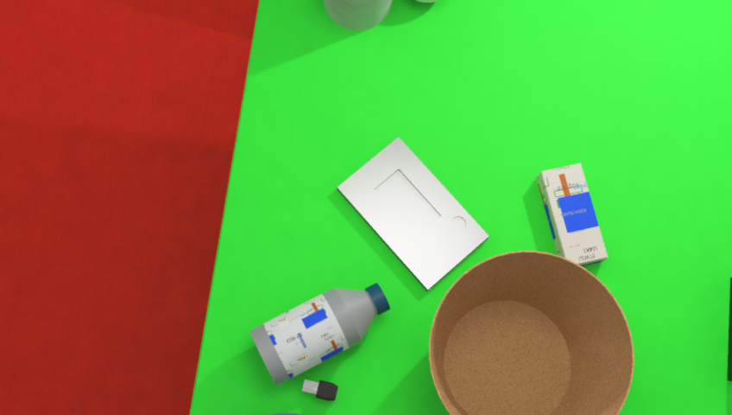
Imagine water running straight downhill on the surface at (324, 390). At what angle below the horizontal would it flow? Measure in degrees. 0
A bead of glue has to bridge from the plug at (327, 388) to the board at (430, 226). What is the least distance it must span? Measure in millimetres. 133
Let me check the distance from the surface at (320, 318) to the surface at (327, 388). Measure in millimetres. 79
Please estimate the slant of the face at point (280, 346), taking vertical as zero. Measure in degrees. 89
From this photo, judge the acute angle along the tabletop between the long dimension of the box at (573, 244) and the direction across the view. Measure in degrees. 77
